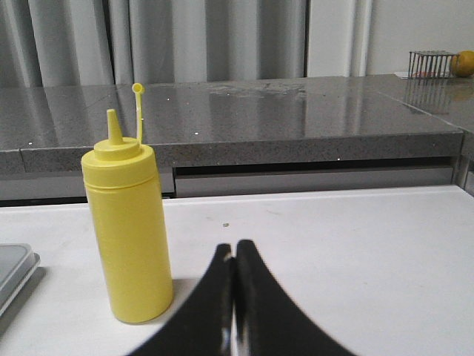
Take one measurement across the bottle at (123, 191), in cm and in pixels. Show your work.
True span ~ 20.3 cm
Edge pixels: (109, 109), (147, 321)
Span in pixels = sqrt((147 - 109)**2 + (321 - 109)**2) = 215 px
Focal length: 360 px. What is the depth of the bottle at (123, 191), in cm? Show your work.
Distance = focal length * true span / span in pixels = 360 * 20.3 / 215 = 34.0 cm
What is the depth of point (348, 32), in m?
1.076
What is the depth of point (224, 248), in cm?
10.8
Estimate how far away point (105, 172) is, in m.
0.294
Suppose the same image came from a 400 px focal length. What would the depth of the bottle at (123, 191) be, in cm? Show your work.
Distance = focal length * true span / span in pixels = 400 * 20.3 / 215 = 37.8 cm
